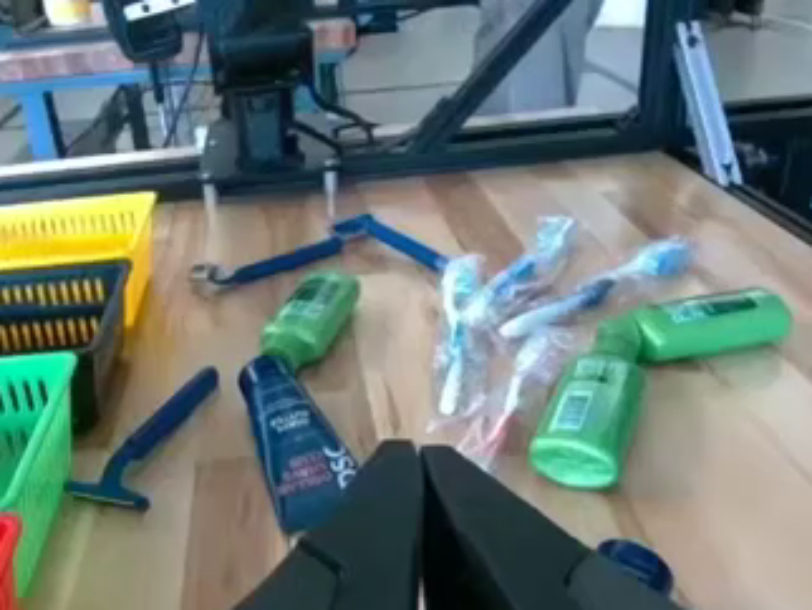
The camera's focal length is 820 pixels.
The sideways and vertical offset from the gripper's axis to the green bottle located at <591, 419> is 10 centimeters to the right and 9 centimeters down.
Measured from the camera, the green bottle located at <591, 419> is 36 centimeters away.
